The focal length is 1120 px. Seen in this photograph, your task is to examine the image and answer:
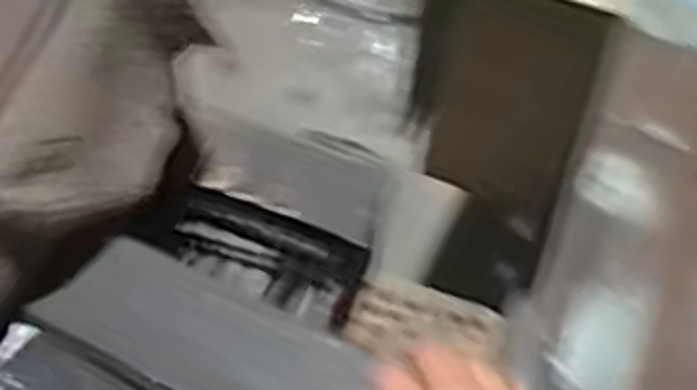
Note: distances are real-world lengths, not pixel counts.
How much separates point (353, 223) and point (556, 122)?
1.404 feet

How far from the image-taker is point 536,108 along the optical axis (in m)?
1.36

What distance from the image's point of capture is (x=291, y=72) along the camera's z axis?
6.328 feet

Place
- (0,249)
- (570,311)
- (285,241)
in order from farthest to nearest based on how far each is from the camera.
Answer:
1. (285,241)
2. (570,311)
3. (0,249)

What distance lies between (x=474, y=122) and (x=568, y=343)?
539mm

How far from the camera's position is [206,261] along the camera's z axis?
1.04 meters

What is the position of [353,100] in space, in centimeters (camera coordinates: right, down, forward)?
(0.7, -16.2, 192.7)

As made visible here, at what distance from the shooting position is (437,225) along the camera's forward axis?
174.4 cm

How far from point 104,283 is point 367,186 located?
0.35 m

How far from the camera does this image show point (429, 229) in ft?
5.71

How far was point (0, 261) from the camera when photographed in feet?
2.19

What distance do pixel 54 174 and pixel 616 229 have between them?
0.48 metres

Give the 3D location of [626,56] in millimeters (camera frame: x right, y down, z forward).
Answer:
(247, -124, 1030)

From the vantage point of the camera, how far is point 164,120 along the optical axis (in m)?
0.77

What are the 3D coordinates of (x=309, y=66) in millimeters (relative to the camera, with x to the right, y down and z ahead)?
(-68, -221, 1931)

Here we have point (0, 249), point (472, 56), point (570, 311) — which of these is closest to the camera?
point (0, 249)

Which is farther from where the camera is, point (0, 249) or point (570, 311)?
point (570, 311)

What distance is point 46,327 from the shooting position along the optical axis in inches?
28.49

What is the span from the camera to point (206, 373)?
779mm

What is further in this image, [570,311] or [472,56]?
[472,56]

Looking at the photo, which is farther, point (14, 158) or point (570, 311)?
point (570, 311)

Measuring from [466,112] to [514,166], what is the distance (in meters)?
0.10

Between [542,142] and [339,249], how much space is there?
45.8 cm
